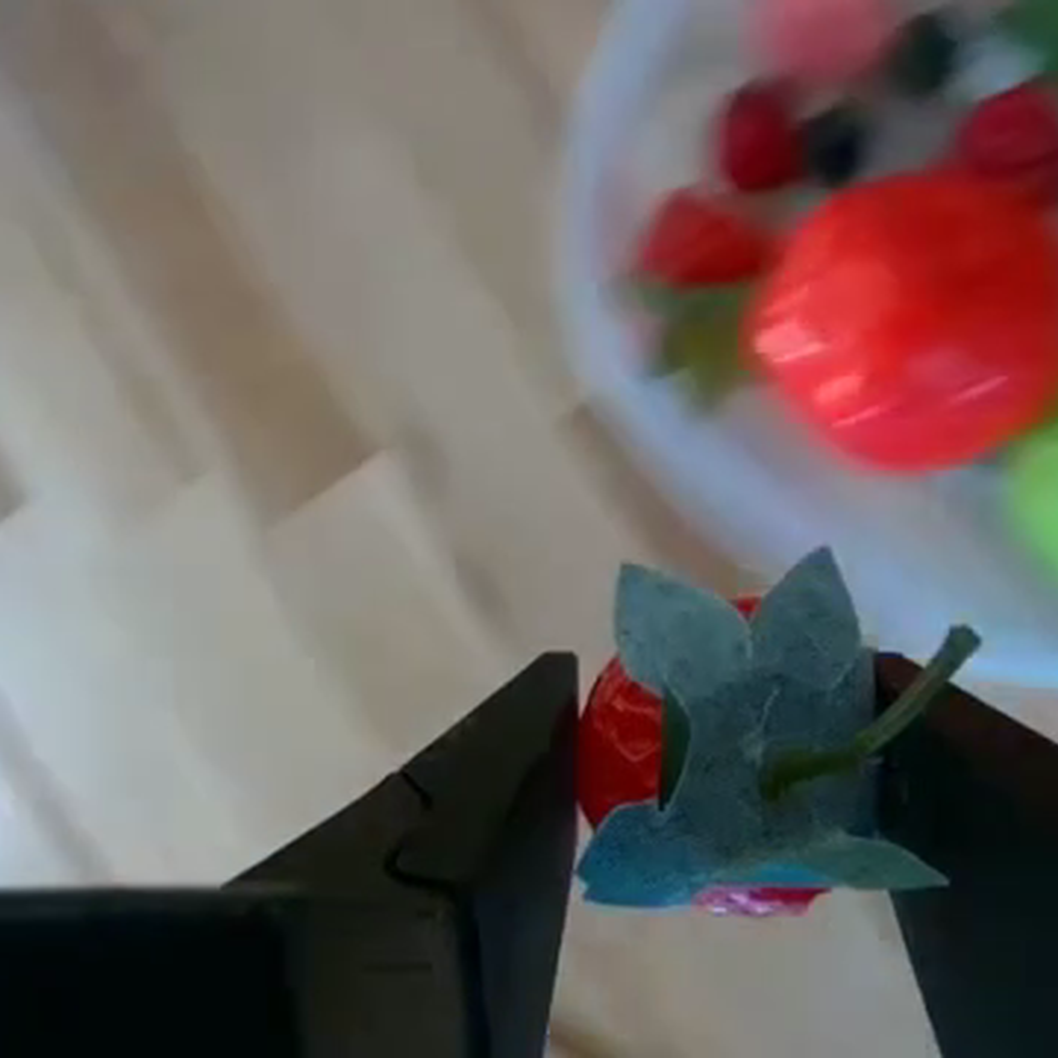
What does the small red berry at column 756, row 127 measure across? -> The real-world width of the small red berry at column 756, row 127 is close to 0.016 m.
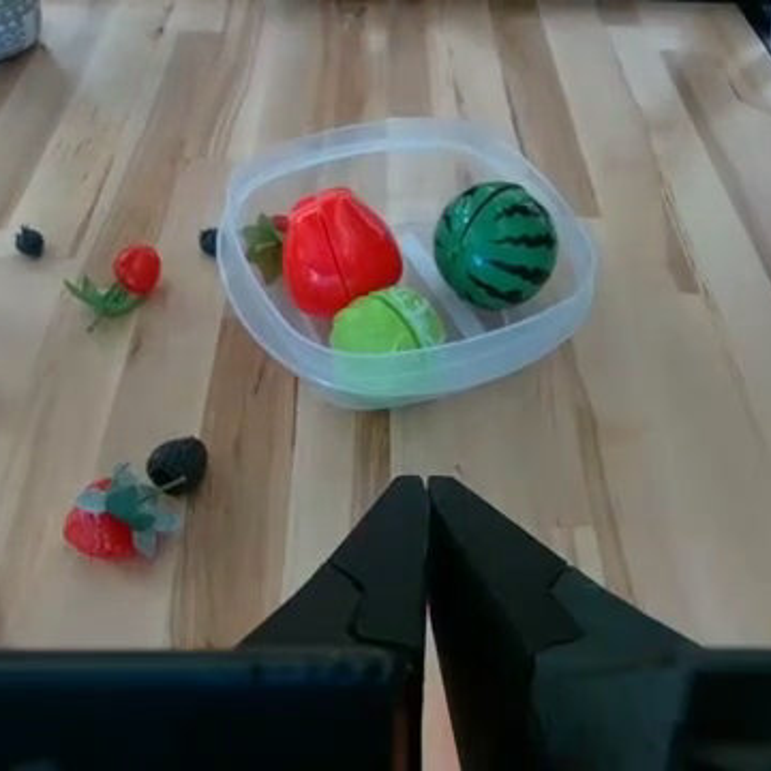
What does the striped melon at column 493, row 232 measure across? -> The real-world width of the striped melon at column 493, row 232 is close to 0.056 m.
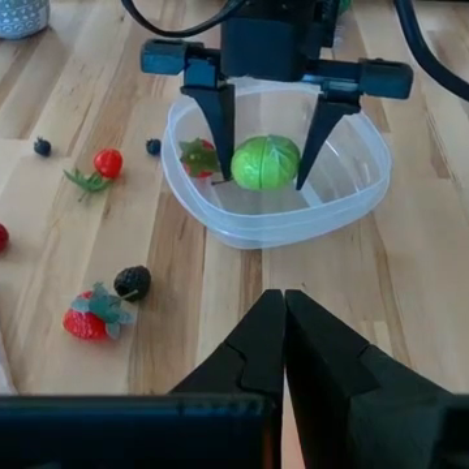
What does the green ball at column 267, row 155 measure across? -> The real-world width of the green ball at column 267, row 155 is close to 0.047 m.
